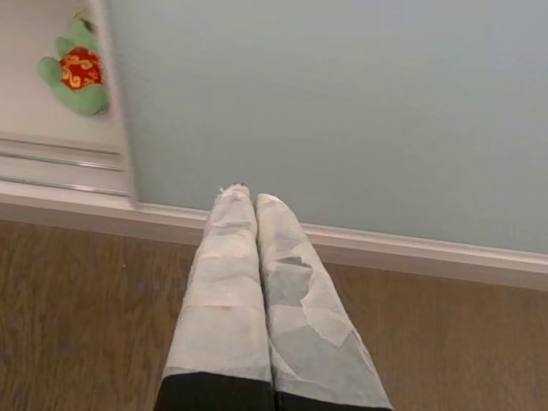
<question>Checking: how far is the spot at <222, 121> from my camera right now? Tell me briefly.</question>
<answer>The depth is 58.6 cm.</answer>
<question>How far into the scene is the spot at <80, 162>, counting from the camera? Tell me briefly.</question>
<answer>Looks like 71.2 cm.</answer>
<question>The spot at <72, 409> is less than 100 cm from camera, true?</question>
<answer>yes</answer>
